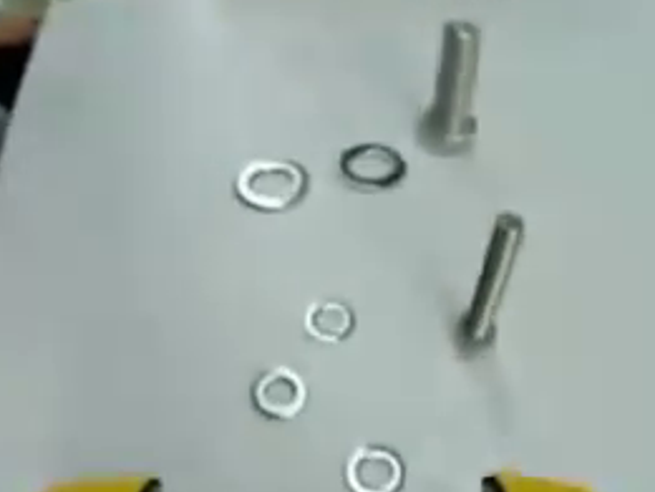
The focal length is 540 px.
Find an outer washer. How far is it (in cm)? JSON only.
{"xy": [356, 172], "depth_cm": 26.1}
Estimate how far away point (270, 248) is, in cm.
22.9
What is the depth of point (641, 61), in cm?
35.5
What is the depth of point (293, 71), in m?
0.340
